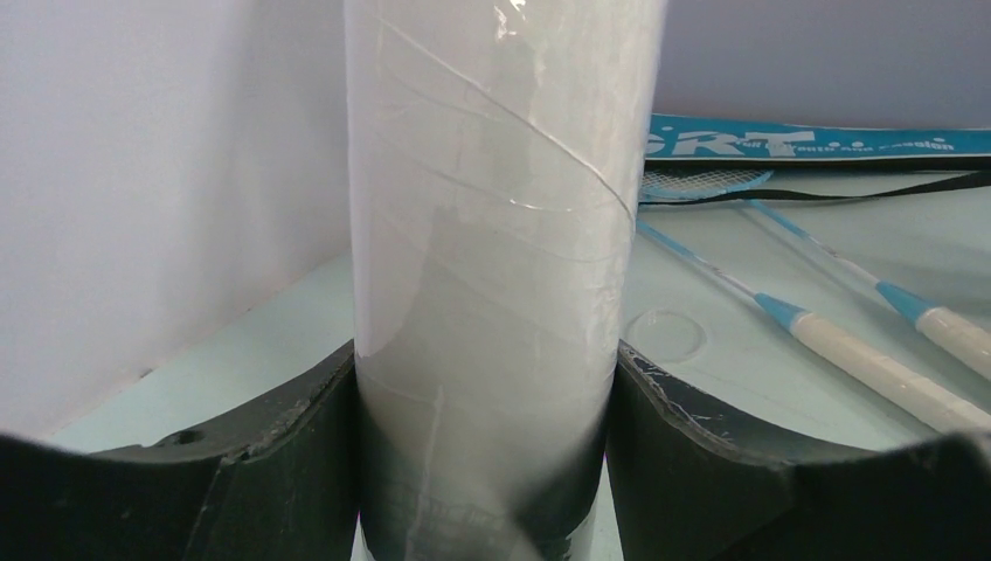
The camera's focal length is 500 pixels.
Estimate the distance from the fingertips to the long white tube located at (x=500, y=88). 8.7 centimetres
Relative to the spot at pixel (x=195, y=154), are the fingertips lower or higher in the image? lower
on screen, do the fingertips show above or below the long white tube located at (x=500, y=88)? below
